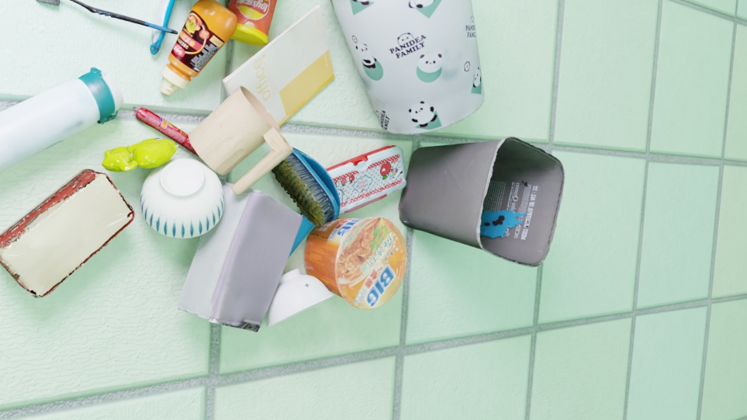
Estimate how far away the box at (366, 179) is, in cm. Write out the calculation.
Edge pixels: (336, 189), (404, 163)
Actual size across the view: about 12.4 cm
Size in the image = sqrt((404 - 336)^2 + (189 - 163)^2) = 73 px
Focal length: about 710 px
Depth = focal length * actual size / size in the image = 710 * 12.4 / 73 = 120.6 cm
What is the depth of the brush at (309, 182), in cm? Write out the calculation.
Edge pixels: (287, 156), (335, 219)
Actual size across the view: about 12.5 cm
Size in the image = sqrt((335 - 287)^2 + (219 - 156)^2) = 79 px
Depth = focal length * actual size / size in the image = 710 * 12.5 / 79 = 112.3 cm
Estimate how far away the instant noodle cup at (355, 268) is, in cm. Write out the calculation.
Edge pixels: (304, 263), (407, 263)
Actual size across the view: about 16.9 cm
Size in the image = 407 - 304 = 103 px
Depth = focal length * actual size / size in the image = 710 * 16.9 / 103 = 116.5 cm
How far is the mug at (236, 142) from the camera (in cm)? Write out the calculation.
Edge pixels: (213, 110), (270, 171)
Actual size across the view: about 11.7 cm
Size in the image = sqrt((270 - 213)^2 + (171 - 110)^2) = 83 px
Depth = focal length * actual size / size in the image = 710 * 11.7 / 83 = 100.1 cm
